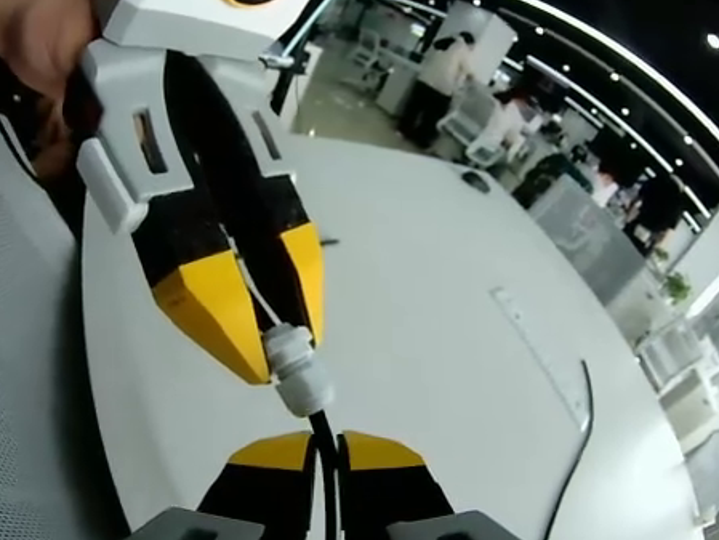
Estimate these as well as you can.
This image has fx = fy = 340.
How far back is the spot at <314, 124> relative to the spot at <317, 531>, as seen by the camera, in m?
2.453 m.

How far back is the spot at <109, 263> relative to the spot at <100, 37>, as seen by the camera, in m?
0.205 m.

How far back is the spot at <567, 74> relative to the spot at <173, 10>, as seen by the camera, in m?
4.046 m.

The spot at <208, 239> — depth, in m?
0.090 m.

